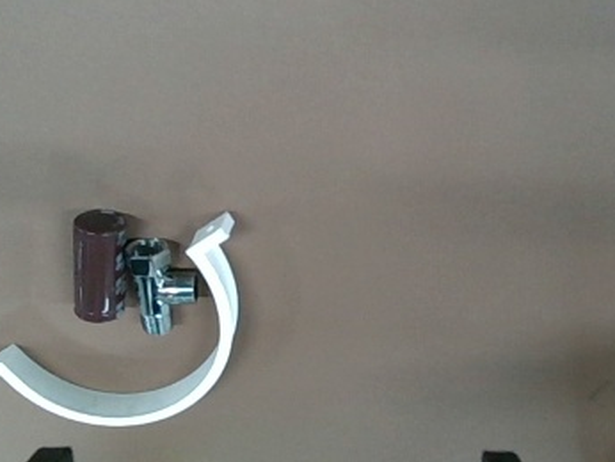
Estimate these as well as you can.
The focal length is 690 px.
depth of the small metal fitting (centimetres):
41
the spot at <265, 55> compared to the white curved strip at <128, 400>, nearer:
spot at <265, 55>
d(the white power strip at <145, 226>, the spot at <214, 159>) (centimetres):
Not in the image.
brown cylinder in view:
Yes.
